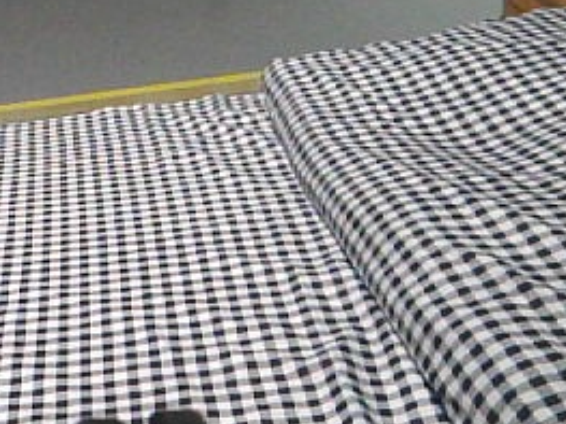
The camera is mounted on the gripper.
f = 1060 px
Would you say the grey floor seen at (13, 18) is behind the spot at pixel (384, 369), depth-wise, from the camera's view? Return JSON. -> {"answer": true}
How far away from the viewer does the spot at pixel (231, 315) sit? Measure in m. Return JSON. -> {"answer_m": 0.982}
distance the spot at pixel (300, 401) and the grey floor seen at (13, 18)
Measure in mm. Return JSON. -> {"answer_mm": 3095}
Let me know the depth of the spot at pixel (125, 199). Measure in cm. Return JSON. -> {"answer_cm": 122.1}
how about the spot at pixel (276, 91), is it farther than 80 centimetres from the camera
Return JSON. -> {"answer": true}
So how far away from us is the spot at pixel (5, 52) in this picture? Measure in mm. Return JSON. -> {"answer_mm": 3332}
